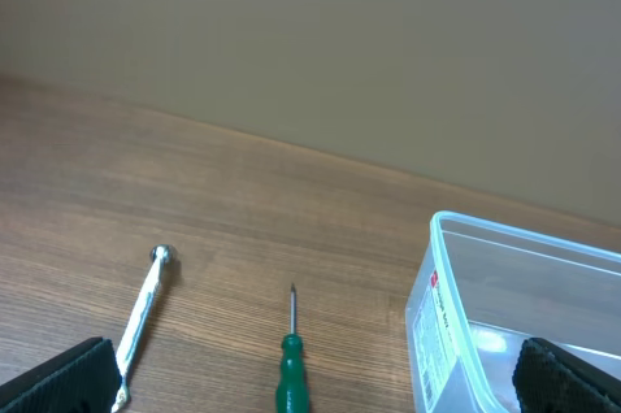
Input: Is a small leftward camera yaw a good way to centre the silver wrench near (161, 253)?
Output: yes
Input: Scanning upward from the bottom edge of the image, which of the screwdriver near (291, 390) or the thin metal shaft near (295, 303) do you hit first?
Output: the screwdriver
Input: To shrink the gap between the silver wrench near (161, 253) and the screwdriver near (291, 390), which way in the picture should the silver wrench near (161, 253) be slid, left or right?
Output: right
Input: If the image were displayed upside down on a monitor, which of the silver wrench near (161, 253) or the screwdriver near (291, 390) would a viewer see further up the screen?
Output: the screwdriver
